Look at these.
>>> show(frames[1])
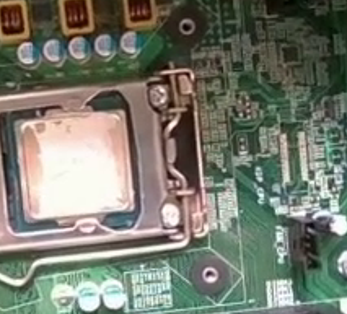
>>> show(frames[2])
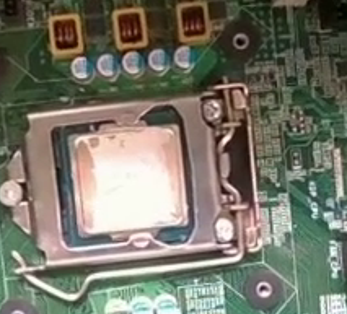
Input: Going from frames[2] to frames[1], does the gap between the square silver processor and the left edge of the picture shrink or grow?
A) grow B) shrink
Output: B
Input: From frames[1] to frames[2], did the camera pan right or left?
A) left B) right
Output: A
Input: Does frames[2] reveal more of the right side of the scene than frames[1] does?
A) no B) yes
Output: A
